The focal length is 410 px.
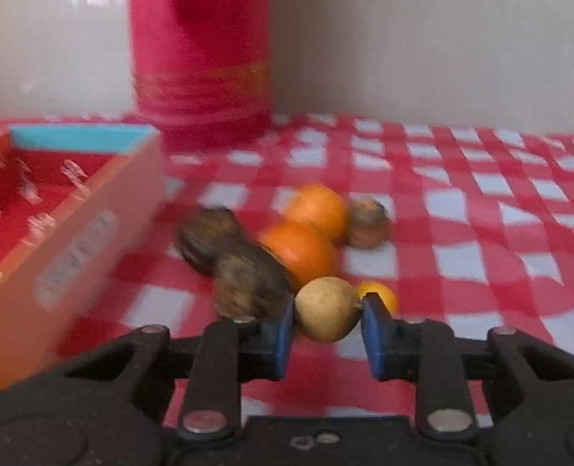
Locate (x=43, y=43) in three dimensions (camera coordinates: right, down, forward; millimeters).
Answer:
(-370, -269, 493)

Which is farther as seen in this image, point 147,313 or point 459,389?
point 147,313

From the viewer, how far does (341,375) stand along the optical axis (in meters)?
0.175

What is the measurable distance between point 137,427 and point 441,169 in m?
0.340

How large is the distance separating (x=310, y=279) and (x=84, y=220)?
12.1 centimetres

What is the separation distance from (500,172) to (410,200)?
0.378 feet

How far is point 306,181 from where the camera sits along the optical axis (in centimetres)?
32.5

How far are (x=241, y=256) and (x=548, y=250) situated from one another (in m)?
0.200

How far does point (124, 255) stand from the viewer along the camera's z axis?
0.248 meters

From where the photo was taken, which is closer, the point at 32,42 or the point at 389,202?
the point at 389,202

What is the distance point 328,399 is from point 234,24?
0.306 m

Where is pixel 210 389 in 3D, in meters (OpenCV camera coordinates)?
(-0.014, 0.028, 0.070)

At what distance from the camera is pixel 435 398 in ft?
0.208

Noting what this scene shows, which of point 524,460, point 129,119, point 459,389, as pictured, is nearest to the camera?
point 524,460

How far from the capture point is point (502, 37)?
396 mm

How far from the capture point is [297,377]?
6.89 inches

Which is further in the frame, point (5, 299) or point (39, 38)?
point (39, 38)

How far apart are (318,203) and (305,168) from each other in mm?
105

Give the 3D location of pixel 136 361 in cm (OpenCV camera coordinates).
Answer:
(-3.1, 2.6, 7.9)

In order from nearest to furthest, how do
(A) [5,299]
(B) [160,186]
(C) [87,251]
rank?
(A) [5,299] → (C) [87,251] → (B) [160,186]

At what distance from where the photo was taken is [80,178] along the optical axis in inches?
12.27

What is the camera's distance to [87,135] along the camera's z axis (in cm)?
29.1

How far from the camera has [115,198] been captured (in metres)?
0.230
